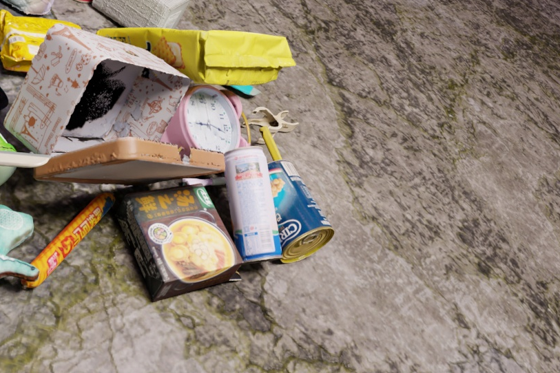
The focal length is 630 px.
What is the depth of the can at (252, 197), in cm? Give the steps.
Opposite edges: (242, 147), (260, 261)
Real size: about 13.7 cm
Size in the image = sqrt((260 - 242)^2 + (261 - 147)^2) = 115 px
Distance = focal length * real size / size in the image = 630 * 13.7 / 115 = 75.1 cm
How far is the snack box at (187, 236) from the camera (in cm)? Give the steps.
Opposite edges: (157, 190), (200, 289)
Real size: about 12.2 cm
Size in the image = sqrt((200 - 157)^2 + (289 - 190)^2) = 108 px
Distance = focal length * real size / size in the image = 630 * 12.2 / 108 = 71.2 cm
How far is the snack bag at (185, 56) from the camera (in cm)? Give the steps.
Opposite edges: (96, 33), (286, 39)
Real size: about 25.3 cm
Size in the image = sqrt((286 - 96)^2 + (39 - 33)^2) = 190 px
Distance = focal length * real size / size in the image = 630 * 25.3 / 190 = 83.9 cm
